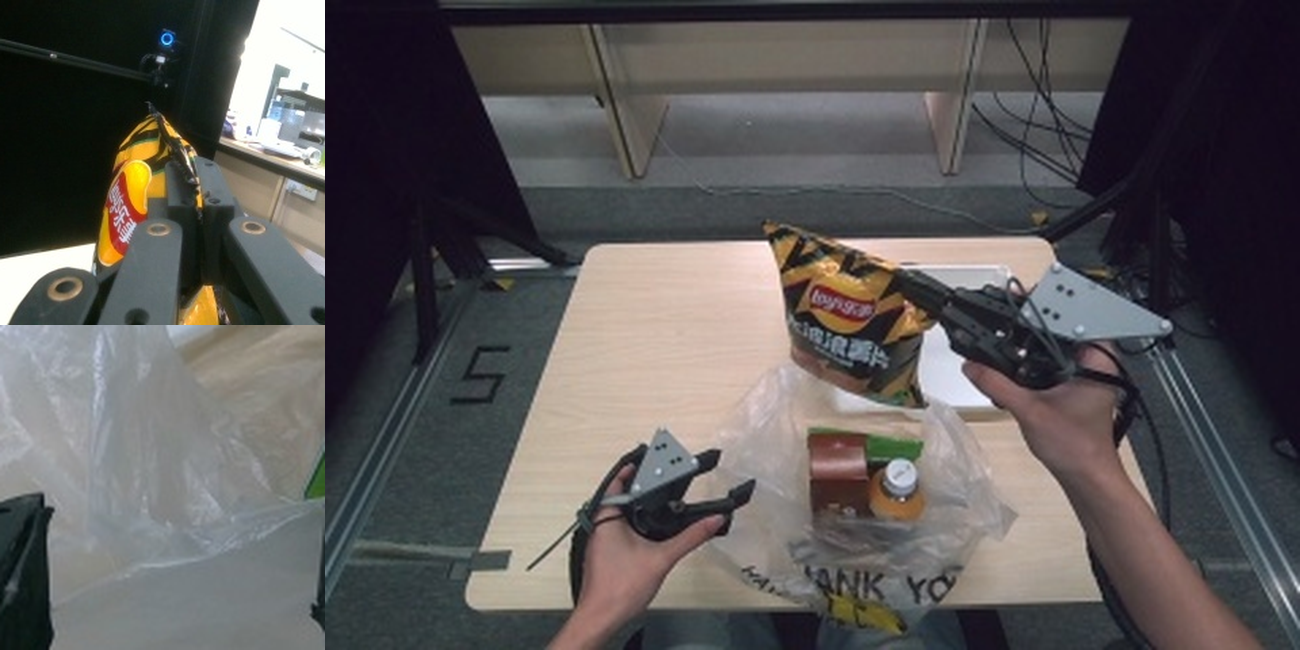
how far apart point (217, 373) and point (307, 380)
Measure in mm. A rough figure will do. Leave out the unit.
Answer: 47
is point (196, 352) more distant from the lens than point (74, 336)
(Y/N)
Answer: Y.
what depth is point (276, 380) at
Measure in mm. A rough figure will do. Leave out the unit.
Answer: 297
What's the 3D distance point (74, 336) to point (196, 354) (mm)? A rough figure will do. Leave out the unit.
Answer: 158
